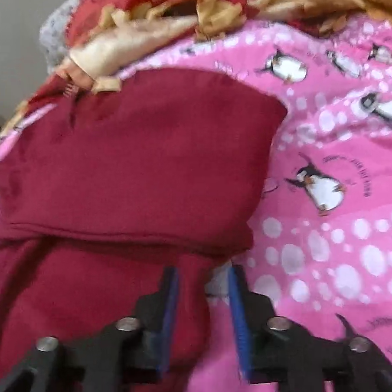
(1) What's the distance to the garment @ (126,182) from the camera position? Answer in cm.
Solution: Looks like 21 centimeters.
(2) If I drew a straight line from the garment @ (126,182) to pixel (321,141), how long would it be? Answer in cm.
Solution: I'd say 17 centimeters.
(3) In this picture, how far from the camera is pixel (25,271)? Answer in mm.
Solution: The camera is 246 millimeters from pixel (25,271).
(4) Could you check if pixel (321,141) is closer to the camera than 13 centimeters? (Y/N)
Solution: N
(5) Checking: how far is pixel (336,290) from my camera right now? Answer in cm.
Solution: I'd estimate 15 centimeters.
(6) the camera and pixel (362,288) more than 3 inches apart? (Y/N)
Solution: Y
